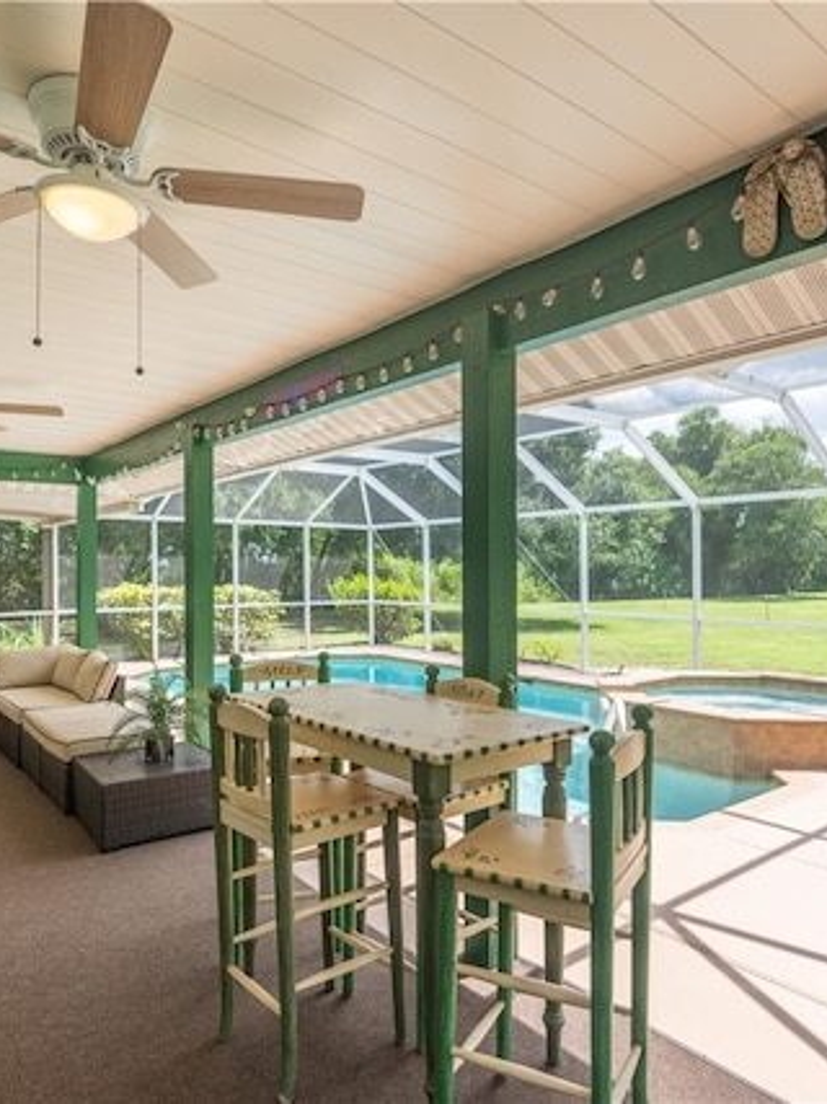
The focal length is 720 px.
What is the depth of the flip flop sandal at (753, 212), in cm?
229.3
